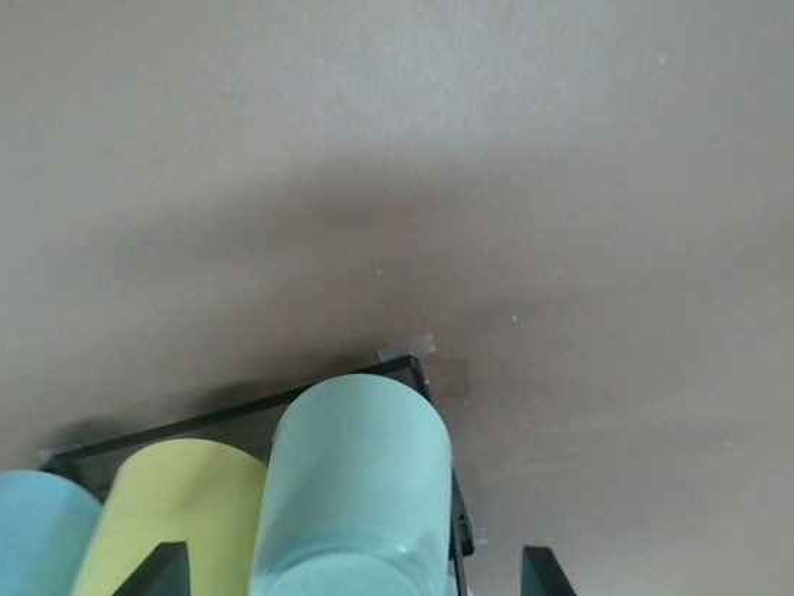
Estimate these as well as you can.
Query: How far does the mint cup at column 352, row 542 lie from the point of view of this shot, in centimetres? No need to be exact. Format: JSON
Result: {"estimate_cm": 16}
